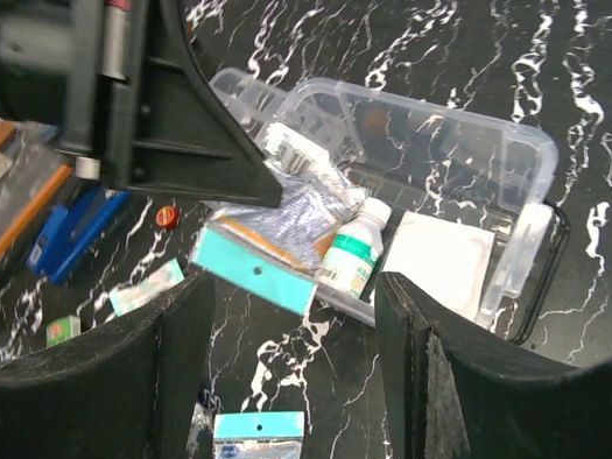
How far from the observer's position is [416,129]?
365mm

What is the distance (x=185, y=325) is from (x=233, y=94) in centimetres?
50.8

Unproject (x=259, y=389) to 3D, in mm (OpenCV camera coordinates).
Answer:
(-42, 146, 419)

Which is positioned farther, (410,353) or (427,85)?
(427,85)

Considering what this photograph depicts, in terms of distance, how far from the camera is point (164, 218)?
52.8 cm

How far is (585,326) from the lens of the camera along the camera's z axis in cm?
35.2

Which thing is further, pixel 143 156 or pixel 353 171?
pixel 353 171

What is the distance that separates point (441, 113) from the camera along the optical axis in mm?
331

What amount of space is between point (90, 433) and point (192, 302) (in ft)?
0.188

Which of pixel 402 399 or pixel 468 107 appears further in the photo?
pixel 468 107

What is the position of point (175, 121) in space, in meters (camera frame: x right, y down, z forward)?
(-0.063, -0.052, 0.223)

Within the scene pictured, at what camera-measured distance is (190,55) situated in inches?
8.41

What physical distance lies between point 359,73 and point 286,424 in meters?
0.384

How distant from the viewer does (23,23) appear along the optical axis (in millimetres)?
198

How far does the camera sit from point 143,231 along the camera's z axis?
21.34 inches

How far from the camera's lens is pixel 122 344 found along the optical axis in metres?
0.084

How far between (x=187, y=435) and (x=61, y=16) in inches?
7.37

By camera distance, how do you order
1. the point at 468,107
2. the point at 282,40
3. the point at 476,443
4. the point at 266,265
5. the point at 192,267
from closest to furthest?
the point at 476,443
the point at 266,265
the point at 468,107
the point at 192,267
the point at 282,40

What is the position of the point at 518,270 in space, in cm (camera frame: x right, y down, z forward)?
(12.8, 2.5, 27.1)

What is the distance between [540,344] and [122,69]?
1.144 feet

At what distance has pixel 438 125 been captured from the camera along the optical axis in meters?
0.343

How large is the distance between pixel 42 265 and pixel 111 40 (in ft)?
1.367

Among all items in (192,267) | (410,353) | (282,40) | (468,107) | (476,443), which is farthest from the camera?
(282,40)
